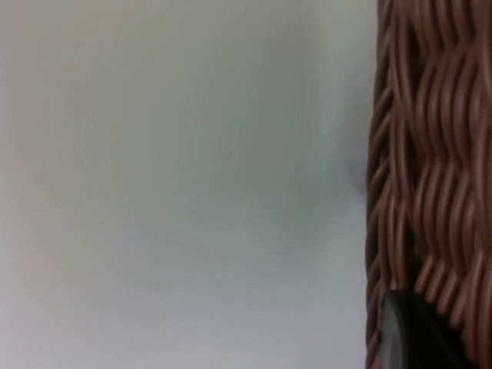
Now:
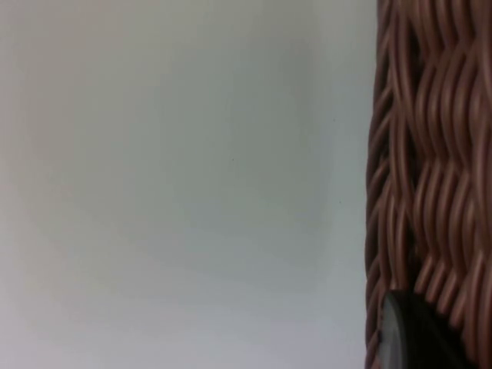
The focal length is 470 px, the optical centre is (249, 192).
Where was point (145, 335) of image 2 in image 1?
[141, 328]
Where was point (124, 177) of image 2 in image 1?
[119, 169]
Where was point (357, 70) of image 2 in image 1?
[353, 62]
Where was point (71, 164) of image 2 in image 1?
[66, 156]
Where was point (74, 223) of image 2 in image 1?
[69, 215]
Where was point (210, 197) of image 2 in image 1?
[206, 190]
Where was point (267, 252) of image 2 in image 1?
[263, 245]
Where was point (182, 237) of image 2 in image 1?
[178, 229]
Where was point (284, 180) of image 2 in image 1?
[280, 172]
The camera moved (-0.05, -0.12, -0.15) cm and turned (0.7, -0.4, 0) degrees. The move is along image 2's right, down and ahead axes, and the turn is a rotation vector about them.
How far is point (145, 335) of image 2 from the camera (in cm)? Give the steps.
Match in image 1: (141, 328)
Lens distortion: small
Without the rotation = (141, 328) rotated by (-0.7, 0.4, 0) degrees = (144, 334)
Parallax in x = 144 - 145 = -1 px, too small to triangulate
Depth ≈ 32.7 cm
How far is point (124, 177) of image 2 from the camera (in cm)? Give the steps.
Match in image 1: (119, 169)
Lens distortion: small
Without the rotation = (119, 169) rotated by (-0.7, 0.4, 0) degrees = (123, 175)
Parallax in y = 175 - 177 = -2 px, too small to triangulate
Depth ≈ 31.9 cm
